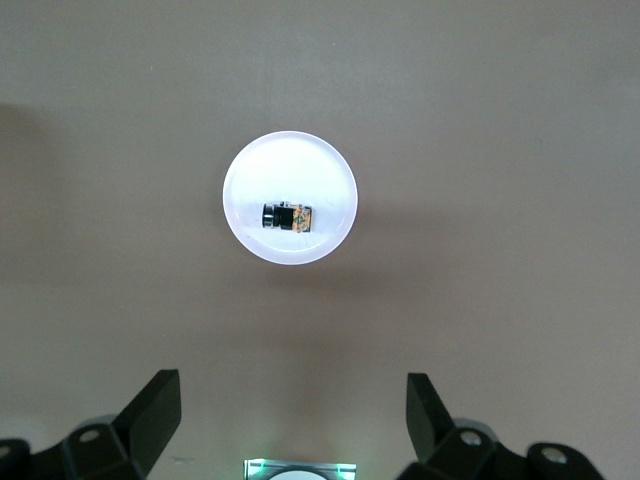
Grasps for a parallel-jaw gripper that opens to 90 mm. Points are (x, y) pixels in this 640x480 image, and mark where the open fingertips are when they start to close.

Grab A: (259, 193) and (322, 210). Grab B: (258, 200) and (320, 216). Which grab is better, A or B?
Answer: B

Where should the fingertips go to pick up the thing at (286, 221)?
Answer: [[286, 234], [290, 196]]

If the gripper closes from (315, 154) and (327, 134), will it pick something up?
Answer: Yes

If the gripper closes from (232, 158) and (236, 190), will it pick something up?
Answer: No

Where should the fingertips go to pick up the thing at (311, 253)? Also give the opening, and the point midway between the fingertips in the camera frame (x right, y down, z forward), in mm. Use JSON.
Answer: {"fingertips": [[331, 222], [353, 234]], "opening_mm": 36, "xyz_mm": [29, -19, 555]}

